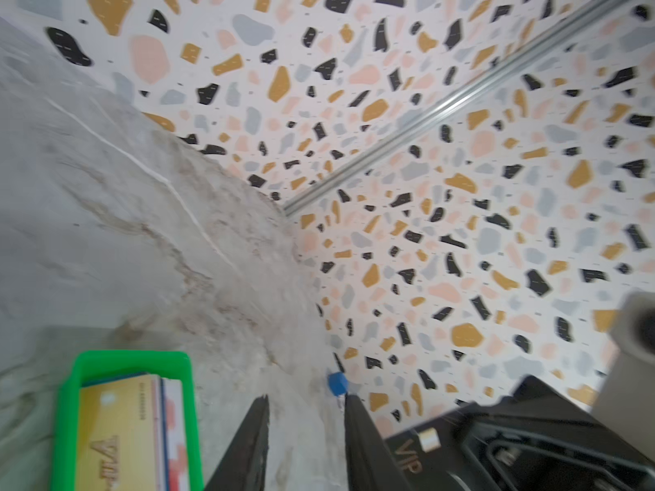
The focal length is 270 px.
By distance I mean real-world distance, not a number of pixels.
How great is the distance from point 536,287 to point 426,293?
22.4 centimetres

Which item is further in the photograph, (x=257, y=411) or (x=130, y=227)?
(x=130, y=227)

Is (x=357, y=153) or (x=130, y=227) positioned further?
(x=357, y=153)

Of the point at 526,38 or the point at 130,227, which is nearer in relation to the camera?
the point at 130,227

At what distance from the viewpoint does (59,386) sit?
181 millimetres

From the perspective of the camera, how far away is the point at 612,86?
659 mm

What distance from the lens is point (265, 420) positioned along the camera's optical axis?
8.4 cm

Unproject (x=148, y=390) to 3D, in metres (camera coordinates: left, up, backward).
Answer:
(0.139, -0.105, -0.200)

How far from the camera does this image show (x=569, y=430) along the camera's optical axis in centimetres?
14.3

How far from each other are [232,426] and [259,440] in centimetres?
28.8

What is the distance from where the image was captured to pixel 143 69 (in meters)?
0.389

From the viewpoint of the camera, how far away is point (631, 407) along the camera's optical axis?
0.498ft

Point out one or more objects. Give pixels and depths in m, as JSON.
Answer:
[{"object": "small blue cube", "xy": [338, 382], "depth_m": 0.567}, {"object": "green tray", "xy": [130, 356], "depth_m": 0.200}, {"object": "dark card", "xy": [411, 459], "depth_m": 0.136}]

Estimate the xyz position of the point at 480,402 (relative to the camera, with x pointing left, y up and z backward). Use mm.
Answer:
(-339, -330, -632)

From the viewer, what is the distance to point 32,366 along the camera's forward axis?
17.3 cm

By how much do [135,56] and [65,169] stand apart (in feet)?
0.691

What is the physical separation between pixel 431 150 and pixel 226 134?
524mm

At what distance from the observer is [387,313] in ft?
2.388
